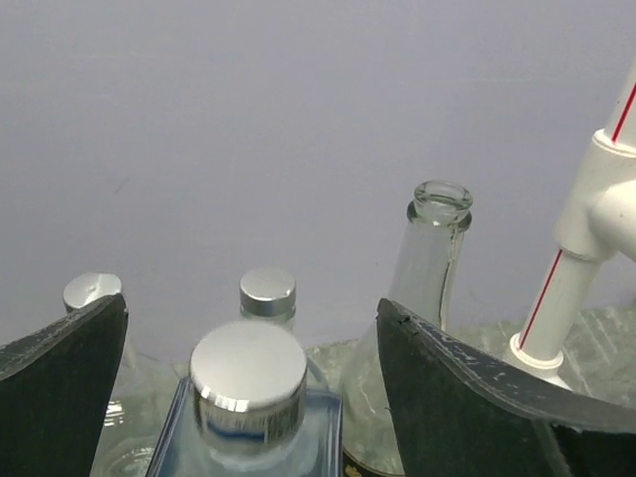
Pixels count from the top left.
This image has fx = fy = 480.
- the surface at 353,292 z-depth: 0.552 meters
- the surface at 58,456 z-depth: 0.097 meters
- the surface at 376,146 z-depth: 0.465 meters
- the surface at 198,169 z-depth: 0.430 meters
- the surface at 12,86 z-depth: 0.355 meters
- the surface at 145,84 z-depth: 0.381 meters
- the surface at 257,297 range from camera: 0.269 meters
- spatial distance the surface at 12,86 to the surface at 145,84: 0.102 meters
